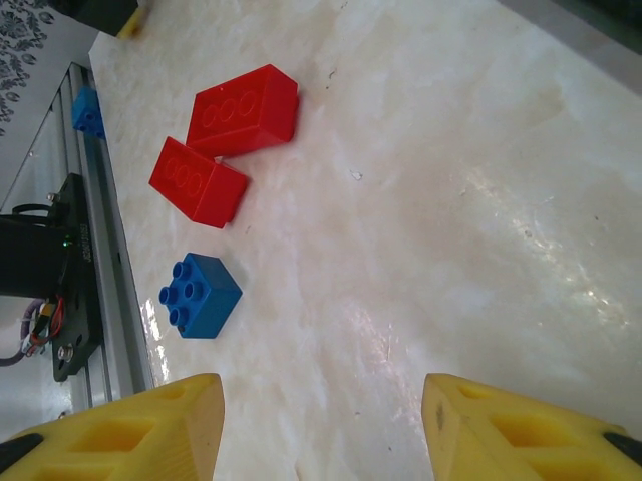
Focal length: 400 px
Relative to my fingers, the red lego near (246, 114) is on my left.
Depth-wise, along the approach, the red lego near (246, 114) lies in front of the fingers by 129 millimetres.
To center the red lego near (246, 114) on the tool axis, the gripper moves 36 millimetres left and 46 millimetres up.
